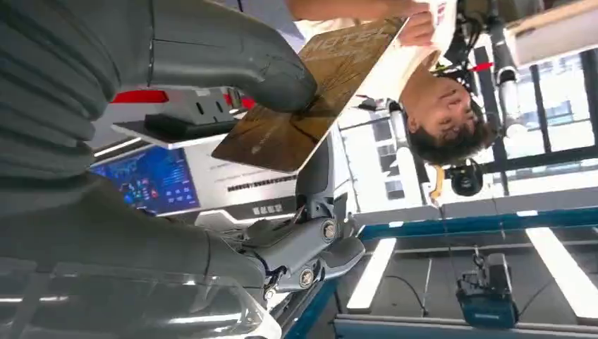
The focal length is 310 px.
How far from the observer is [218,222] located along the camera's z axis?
6335 millimetres

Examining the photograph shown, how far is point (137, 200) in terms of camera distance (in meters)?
7.010

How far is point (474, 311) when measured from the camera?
1.731 m

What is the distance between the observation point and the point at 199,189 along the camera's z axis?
6.483 meters

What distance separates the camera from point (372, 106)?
3.428 metres
